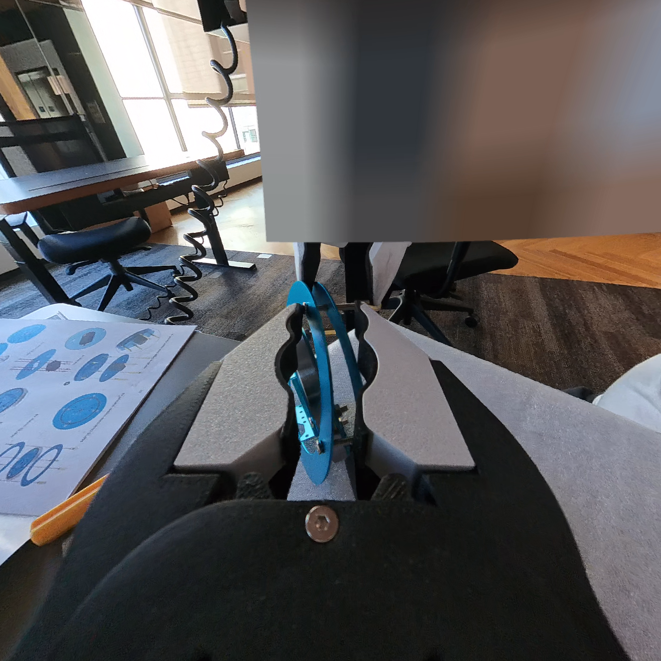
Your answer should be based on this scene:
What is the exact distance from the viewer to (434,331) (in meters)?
1.167

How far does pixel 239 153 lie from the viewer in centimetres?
161.8

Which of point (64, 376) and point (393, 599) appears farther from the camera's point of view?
point (64, 376)

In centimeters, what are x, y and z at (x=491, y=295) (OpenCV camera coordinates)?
(92.7, -19.9, 159.4)

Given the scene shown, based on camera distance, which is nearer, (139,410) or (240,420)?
(240,420)

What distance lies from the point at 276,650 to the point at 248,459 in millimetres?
33

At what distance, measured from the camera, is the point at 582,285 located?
160.7cm

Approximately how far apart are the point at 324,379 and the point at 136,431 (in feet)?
0.642

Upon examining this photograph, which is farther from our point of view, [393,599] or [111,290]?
[111,290]

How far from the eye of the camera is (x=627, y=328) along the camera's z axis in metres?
1.294

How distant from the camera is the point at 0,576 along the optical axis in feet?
0.527

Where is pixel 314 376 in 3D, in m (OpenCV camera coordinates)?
(-0.008, 0.023, 0.142)

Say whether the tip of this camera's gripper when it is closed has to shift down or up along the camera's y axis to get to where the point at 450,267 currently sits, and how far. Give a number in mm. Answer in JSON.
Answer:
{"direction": "up", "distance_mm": 186}

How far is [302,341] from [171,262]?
8.543 feet

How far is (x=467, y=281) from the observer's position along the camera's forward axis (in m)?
1.735

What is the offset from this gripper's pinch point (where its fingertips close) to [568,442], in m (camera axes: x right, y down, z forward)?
(0.164, 0.091, 0.038)

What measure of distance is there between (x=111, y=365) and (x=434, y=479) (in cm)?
34.8

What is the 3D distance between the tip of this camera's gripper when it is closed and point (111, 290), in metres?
2.019

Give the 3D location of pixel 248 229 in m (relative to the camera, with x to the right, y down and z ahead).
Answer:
(-0.847, -1.051, 2.874)

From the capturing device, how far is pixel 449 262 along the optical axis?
94.5cm

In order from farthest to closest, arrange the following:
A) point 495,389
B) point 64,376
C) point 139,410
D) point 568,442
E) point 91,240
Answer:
1. point 91,240
2. point 64,376
3. point 139,410
4. point 495,389
5. point 568,442

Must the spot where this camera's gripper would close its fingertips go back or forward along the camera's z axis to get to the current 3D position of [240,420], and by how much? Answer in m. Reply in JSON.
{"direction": "back", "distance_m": 0.079}

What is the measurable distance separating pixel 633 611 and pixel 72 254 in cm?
203.4

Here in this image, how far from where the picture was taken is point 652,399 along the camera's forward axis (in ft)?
0.723

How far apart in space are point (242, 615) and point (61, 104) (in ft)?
11.241

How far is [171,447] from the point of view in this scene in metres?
0.068

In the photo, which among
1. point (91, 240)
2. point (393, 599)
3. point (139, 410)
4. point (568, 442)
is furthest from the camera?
point (91, 240)
